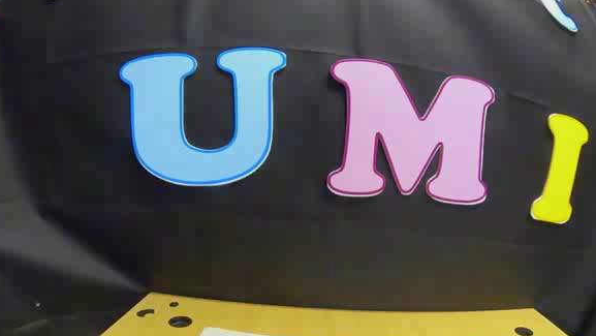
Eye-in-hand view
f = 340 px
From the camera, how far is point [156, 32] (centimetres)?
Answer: Close to 58.3 centimetres.
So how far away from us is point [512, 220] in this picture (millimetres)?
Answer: Looks like 632 millimetres.
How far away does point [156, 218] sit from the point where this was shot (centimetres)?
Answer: I'd say 64.5 centimetres.
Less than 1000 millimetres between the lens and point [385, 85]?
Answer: Yes
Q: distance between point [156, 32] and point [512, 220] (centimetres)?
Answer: About 86.9 centimetres.
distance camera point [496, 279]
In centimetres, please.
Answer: Close to 65.8 centimetres.
